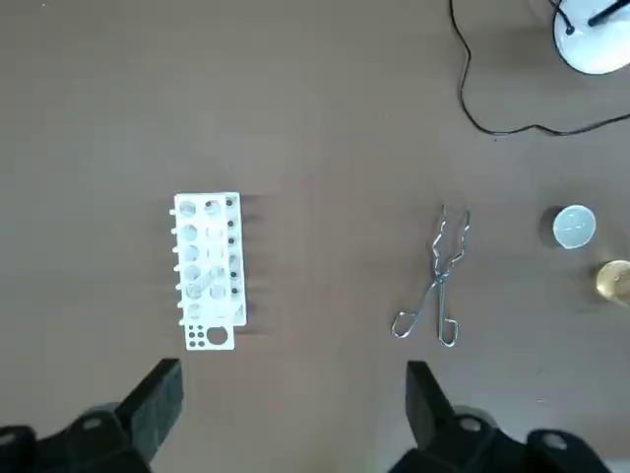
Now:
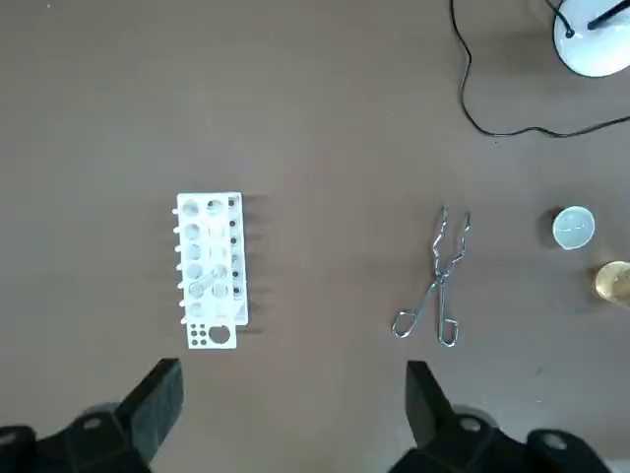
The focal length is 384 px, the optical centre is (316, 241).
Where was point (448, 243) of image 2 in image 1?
[447, 243]
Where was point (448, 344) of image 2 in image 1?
[448, 344]
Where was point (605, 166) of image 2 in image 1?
[606, 164]
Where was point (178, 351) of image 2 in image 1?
[178, 351]
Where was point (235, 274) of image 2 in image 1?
[233, 274]
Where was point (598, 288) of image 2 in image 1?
[598, 287]
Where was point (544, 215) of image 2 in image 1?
[545, 214]
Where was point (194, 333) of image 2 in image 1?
[192, 334]
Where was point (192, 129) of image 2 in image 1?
[189, 129]
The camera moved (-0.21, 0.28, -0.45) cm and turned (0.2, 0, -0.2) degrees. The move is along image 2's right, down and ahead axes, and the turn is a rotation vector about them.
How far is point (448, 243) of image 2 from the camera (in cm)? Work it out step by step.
Match in image 1: (447, 243)
Lens distortion: small
Corrected for the turn = (447, 243) rotated by (-0.2, 0, 0.2) degrees = (447, 245)
Disparity in y = 245 - 243 = 2 px, too small to triangulate
Depth ≈ 62.1 cm
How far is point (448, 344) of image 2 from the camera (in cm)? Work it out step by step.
Match in image 1: (448, 344)
Lens distortion: small
Corrected for the turn = (448, 344) rotated by (-0.2, 0, 0.2) degrees = (448, 346)
Disparity in y = 346 - 344 = 2 px, too small to triangulate
Depth ≈ 65.0 cm
